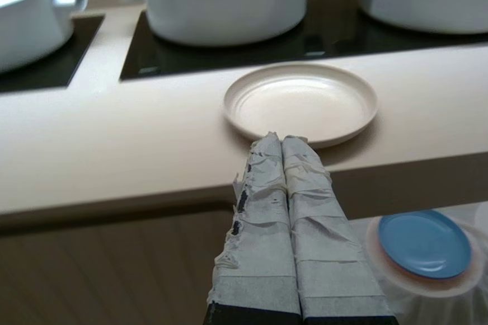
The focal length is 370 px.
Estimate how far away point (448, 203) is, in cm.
46.7
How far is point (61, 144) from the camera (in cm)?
46.9
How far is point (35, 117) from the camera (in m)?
0.524
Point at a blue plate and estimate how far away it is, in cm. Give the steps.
Position in the image: (422, 239)
Endpoints: (384, 250), (467, 240)
Size in the image = sqrt((467 - 384)**2 + (250 - 240)**2) = 84 px
Physical size ~ 19.3 cm
Distance = focal length * physical size / size in the image = 370 * 19.3 / 84 = 85.0 cm
